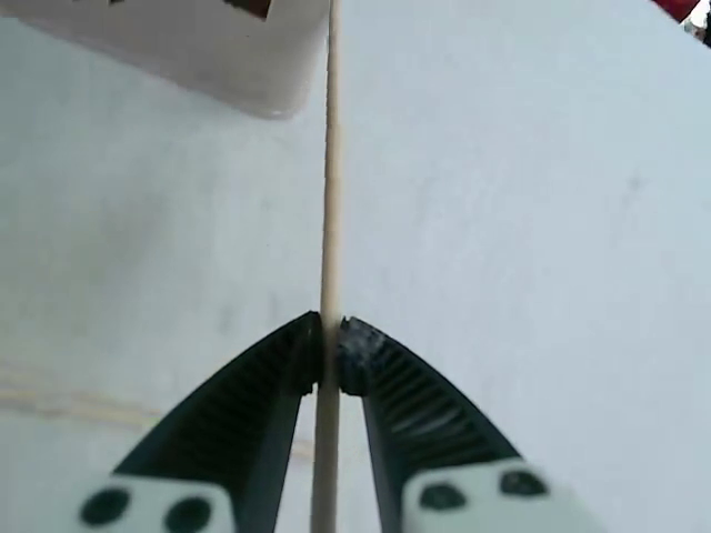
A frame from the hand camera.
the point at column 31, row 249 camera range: 204 mm
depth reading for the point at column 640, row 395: 294 mm
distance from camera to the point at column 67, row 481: 187 mm
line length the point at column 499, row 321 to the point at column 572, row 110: 164 mm
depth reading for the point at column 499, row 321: 274 mm
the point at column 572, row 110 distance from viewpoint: 339 mm
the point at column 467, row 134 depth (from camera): 301 mm
